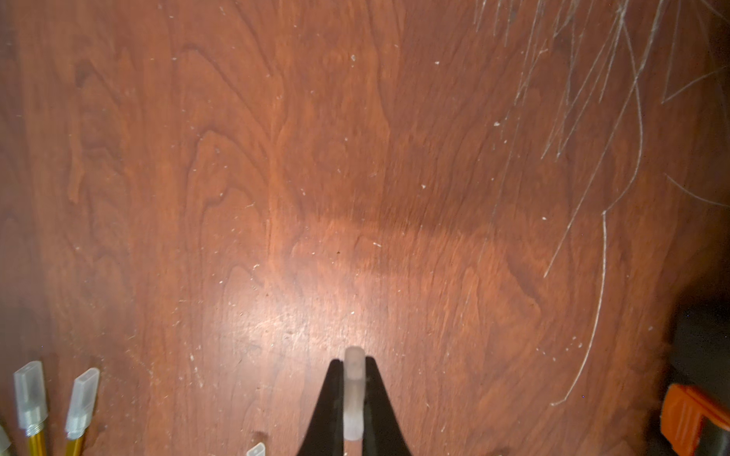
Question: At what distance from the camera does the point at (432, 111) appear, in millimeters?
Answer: approximately 140 mm

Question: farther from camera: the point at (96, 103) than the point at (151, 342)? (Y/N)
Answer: N

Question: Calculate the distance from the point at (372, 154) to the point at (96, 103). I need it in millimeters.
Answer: approximately 157 mm

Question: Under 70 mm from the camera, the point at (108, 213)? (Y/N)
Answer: N

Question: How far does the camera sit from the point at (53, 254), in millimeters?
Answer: approximately 156 mm

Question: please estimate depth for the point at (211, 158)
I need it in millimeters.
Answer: approximately 145 mm

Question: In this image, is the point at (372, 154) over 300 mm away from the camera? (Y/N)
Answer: N

